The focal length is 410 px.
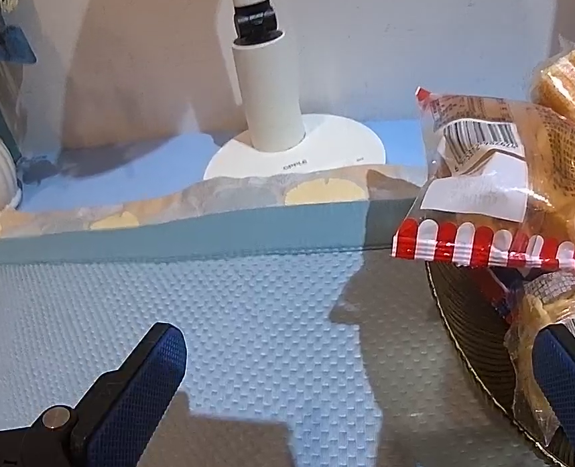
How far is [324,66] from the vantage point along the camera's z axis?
0.381m

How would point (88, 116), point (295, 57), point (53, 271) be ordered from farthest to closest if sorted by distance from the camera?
point (88, 116)
point (295, 57)
point (53, 271)

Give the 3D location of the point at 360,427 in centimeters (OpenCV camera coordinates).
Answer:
(3.4, 10.0, 19.3)

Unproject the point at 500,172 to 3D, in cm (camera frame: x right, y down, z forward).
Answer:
(8.4, -2.4, 14.8)

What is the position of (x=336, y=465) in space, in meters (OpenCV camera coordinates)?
(0.020, 0.115, 0.181)

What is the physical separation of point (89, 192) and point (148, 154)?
8.1 centimetres

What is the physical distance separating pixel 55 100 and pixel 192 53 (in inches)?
8.49

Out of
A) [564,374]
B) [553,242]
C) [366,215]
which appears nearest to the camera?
[564,374]

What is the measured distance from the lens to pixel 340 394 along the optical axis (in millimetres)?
209

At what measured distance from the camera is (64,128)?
19.29 inches

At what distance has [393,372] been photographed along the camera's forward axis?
0.693 feet

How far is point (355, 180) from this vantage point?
311 mm

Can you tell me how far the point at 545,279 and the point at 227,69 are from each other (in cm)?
36.0

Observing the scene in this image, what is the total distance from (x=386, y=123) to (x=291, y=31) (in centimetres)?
13.6

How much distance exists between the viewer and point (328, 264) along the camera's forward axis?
27.1cm

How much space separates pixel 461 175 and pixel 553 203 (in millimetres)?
41

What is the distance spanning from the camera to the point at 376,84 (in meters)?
0.384

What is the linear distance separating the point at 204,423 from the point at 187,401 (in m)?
0.019

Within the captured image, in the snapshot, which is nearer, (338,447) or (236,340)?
(338,447)

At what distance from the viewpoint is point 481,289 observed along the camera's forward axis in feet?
0.610

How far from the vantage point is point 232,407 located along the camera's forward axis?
0.705ft

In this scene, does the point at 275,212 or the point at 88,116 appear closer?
the point at 275,212
